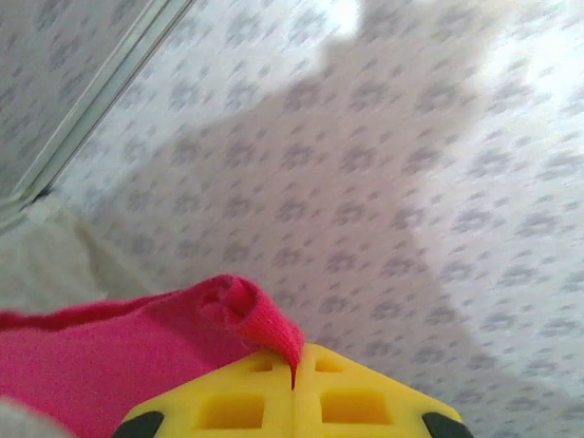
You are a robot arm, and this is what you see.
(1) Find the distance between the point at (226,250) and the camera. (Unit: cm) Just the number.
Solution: 69.8
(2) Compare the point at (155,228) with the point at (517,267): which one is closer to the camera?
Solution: point at (517,267)
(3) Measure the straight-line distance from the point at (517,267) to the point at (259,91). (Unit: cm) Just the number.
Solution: 45.2
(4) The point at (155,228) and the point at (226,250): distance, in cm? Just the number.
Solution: 12.9
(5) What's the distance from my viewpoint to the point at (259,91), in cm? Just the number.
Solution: 56.8
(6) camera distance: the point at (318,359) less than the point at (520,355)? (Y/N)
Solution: Y
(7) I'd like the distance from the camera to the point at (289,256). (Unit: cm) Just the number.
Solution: 67.7
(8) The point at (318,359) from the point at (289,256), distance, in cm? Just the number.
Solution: 59.6
